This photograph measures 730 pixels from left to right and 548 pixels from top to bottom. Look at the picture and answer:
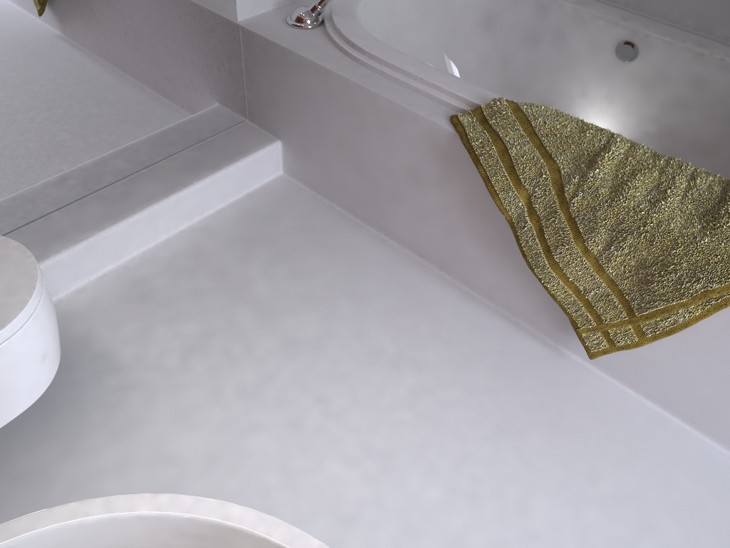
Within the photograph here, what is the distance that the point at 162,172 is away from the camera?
6.18ft

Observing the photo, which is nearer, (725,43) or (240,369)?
(240,369)

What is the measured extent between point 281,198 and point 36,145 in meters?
0.71

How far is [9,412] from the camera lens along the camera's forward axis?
1.14 m

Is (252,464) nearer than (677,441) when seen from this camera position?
Yes

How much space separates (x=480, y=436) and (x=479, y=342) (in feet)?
0.92

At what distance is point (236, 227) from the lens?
192cm

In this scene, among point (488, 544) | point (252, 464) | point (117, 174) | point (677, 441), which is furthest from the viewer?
point (117, 174)

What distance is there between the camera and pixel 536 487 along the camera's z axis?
4.49 feet

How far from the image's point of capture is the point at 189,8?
1721 mm

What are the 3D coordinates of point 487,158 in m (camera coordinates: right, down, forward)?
(0.28, -0.27, 1.46)

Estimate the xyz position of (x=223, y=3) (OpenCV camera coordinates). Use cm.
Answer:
(-40, -77, 180)

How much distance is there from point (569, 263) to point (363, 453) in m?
0.63

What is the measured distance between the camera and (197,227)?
191cm

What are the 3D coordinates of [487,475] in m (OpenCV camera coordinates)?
(0.27, 0.44, 1.38)

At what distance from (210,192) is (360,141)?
0.49m

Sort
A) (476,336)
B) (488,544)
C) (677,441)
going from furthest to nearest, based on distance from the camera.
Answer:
(476,336), (677,441), (488,544)

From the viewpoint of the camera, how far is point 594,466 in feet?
4.64

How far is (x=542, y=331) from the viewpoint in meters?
1.67

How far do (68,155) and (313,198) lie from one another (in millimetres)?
720

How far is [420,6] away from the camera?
2.21 m

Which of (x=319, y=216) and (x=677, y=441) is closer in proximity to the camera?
(x=677, y=441)

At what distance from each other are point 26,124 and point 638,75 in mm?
1778
